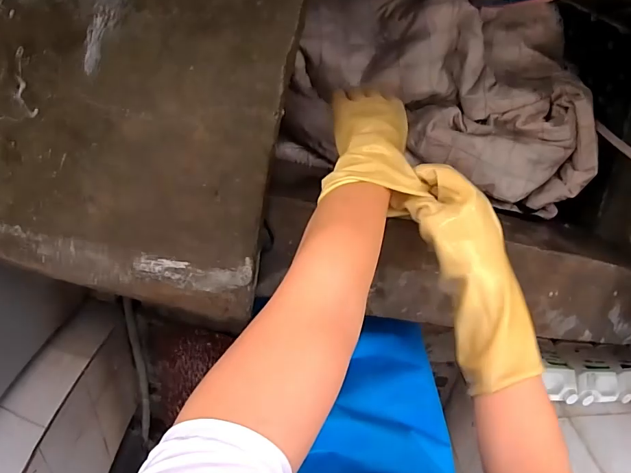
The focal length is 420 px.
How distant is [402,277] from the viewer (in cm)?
53.5

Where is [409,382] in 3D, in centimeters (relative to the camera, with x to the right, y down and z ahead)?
(14.5, 24.0, 64.8)

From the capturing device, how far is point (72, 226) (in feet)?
1.463

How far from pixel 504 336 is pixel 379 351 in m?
0.407

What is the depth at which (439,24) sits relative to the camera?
54.6 centimetres

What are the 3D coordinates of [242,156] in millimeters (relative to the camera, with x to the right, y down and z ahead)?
(-77, -80, 424)

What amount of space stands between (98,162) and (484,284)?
1.387 ft

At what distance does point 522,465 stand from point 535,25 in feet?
2.100

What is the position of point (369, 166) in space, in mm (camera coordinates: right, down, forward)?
(48, -63, 377)

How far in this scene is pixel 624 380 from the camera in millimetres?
1092

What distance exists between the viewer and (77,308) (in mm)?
1104

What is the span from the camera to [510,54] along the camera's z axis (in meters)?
0.593

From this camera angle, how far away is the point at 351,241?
0.296m

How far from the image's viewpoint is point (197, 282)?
1.501 feet

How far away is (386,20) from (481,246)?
1.360 ft

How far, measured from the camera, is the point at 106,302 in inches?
47.60

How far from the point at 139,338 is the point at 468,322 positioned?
1249mm

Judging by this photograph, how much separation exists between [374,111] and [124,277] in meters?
0.348
